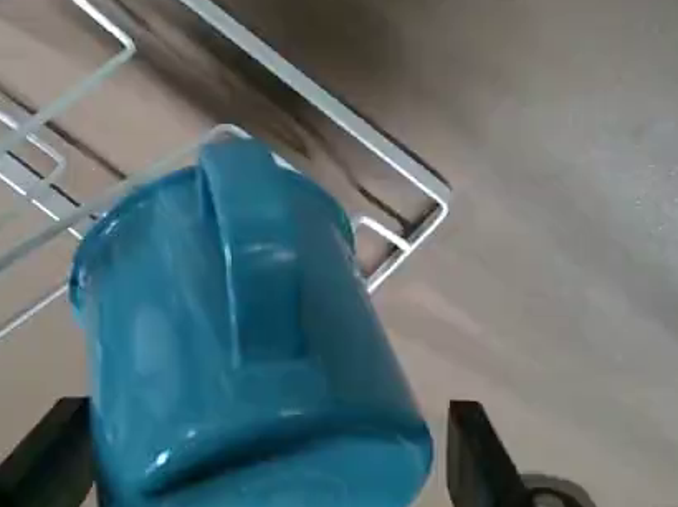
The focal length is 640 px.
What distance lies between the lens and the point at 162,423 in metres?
0.11

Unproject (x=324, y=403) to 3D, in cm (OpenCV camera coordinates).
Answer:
(-0.3, 2.6, 11.2)

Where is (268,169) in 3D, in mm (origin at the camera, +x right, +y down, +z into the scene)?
(-14, -17, 129)

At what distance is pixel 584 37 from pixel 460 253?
0.10 m

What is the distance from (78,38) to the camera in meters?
0.26

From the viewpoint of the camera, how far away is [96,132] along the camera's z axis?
0.927 ft

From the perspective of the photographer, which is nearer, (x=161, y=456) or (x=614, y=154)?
(x=161, y=456)

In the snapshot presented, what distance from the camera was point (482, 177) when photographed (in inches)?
9.82

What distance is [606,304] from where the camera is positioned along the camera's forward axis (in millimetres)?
264

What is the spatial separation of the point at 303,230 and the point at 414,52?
4.89 inches

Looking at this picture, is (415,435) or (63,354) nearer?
(415,435)

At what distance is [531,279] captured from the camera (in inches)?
10.48

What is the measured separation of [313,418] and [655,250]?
0.19m

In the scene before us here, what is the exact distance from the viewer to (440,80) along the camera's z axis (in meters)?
0.23

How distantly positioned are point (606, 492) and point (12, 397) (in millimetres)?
339

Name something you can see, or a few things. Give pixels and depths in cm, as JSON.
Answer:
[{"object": "blue cup", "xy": [247, 370], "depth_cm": 11.3}]

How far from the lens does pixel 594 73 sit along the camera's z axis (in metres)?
0.22

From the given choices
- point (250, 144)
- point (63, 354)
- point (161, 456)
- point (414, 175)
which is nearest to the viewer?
point (161, 456)
